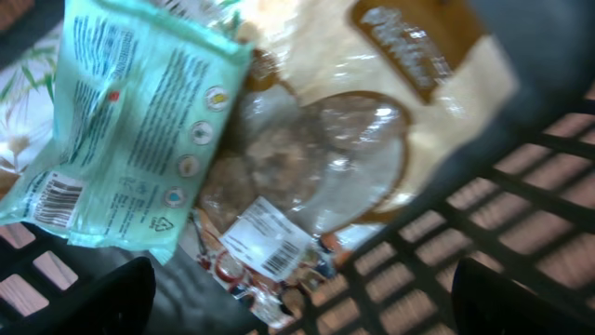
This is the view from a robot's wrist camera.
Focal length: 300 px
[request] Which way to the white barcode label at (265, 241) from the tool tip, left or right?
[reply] Easy: left.
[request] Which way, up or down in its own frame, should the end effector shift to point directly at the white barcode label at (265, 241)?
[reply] Go down.
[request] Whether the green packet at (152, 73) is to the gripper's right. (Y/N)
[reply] N
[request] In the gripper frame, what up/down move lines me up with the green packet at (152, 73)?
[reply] The gripper should go 5.0 centimeters up.
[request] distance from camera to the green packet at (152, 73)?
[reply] 13.8 centimeters from the camera.
